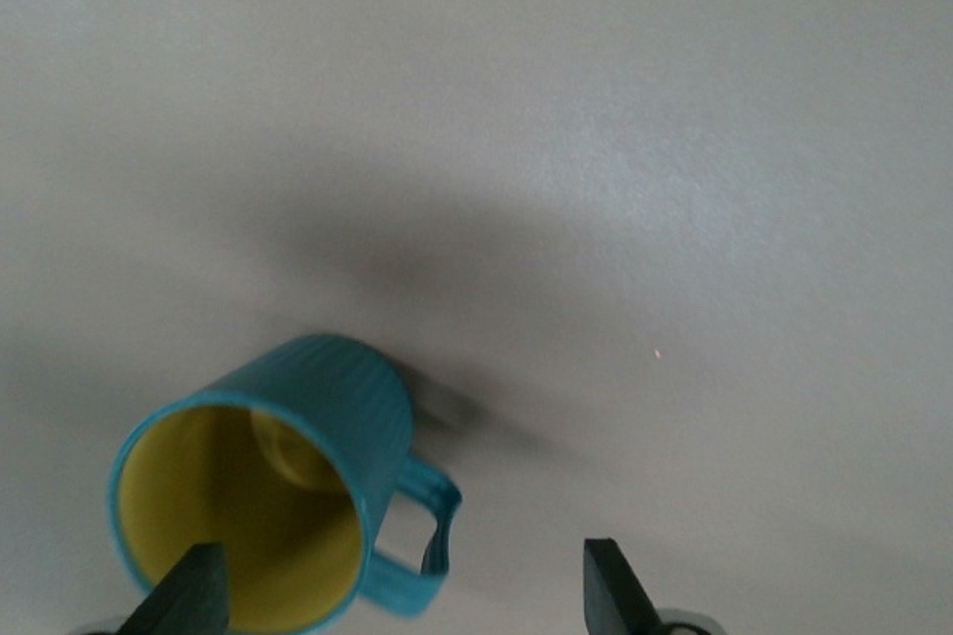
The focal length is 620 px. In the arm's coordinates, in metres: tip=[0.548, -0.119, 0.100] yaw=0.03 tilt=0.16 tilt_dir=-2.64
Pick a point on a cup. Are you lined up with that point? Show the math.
Cup: at (280, 461)
Going straight down, the gripper lands at: (454, 417)
Error right in the image: about -0.077 m
Error up in the image: about -0.020 m
Image right, in the arm's axes = (cos(yaw), sin(yaw)) = (cos(0.03), sin(0.03)) = (1.000, 0.030)
Image up, in the arm's axes = (-sin(yaw), cos(yaw)) = (-0.030, 1.000)
Move = error right * image right + error up * image up = -0.077 * (1.000, 0.030) + (-0.020) * (-0.030, 1.000) = (-0.076, -0.022) m
New position = tip + move = (0.548, -0.119) + (-0.076, -0.022) = (0.472, -0.141) m
Distance to move = sqrt((-0.076)^2 + (-0.022)^2) = 0.079 m
Lined up (within 0.02 m)? 0.079 >= 0.02, so no
